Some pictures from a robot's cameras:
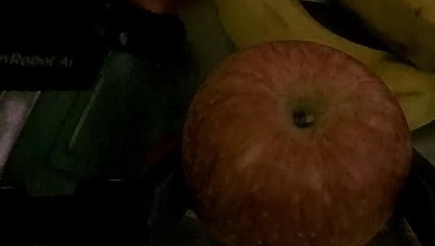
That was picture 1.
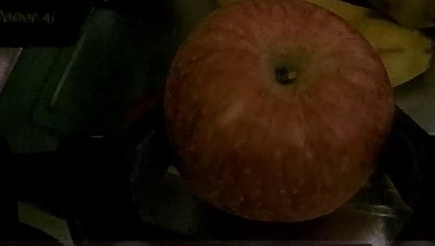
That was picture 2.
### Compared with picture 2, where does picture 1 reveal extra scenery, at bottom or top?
Top

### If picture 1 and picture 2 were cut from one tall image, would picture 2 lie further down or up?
Down

